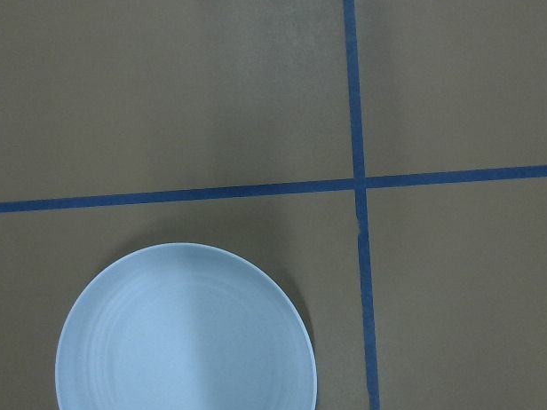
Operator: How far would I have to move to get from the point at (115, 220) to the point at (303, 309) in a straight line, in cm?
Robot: About 19.4 cm
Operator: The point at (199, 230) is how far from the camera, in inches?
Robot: About 15.0 in
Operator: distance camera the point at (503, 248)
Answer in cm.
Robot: About 35.3 cm
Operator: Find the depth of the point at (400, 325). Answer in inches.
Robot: About 14.2 in
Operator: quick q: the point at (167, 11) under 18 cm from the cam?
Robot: Nope
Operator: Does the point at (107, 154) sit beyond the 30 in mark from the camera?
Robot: Nope
